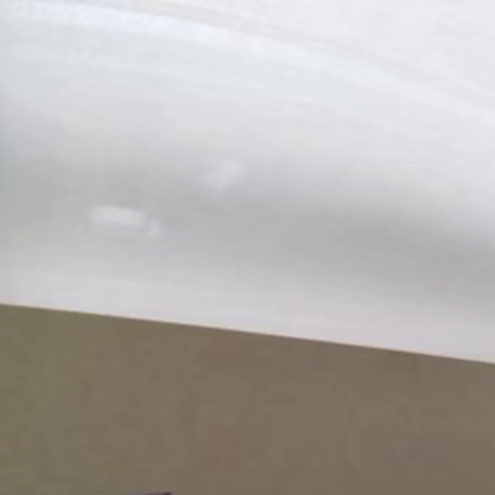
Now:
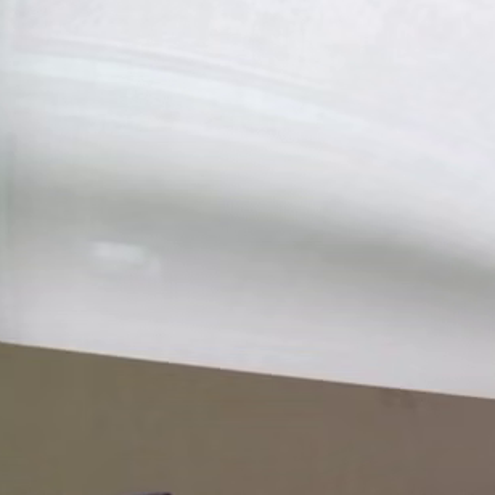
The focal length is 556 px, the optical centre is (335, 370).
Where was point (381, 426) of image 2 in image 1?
[386, 394]
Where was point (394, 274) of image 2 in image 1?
[401, 235]
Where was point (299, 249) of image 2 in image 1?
[302, 208]
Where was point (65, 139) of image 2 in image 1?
[53, 92]
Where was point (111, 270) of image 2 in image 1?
[104, 231]
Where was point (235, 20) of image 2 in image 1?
out of view
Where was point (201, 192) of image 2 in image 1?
[198, 147]
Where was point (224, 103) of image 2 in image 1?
[223, 52]
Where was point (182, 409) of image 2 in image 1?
[178, 375]
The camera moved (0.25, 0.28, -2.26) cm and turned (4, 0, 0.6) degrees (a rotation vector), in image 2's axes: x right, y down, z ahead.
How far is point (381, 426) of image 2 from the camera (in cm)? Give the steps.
Match in image 1: (386, 394)
Lens distortion: small
With the camera's turn undone = (386, 394) rotated by (-4, 0, -0.6) degrees = (387, 433)
Shift in y = 433 - 426 = 7 px, too small to triangulate
Estimated depth ≈ 54.2 cm
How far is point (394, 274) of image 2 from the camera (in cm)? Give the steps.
Match in image 1: (401, 235)
Lens distortion: small
With the camera's turn undone = (401, 235) rotated by (-4, 0, -0.6) degrees = (399, 275)
Shift in x = 399 - 394 = 5 px, too small to triangulate
Estimated depth ≈ 51.0 cm
